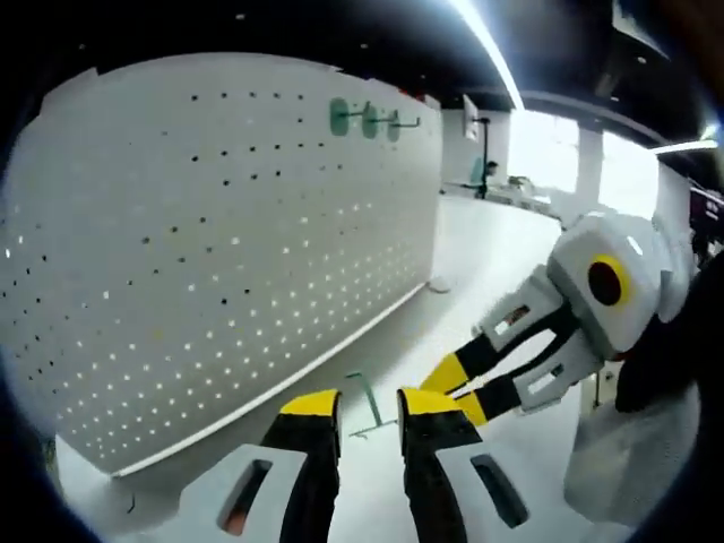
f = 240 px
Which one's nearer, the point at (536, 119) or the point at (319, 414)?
the point at (319, 414)
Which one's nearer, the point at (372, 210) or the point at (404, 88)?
the point at (372, 210)
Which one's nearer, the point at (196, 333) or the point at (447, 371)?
the point at (447, 371)
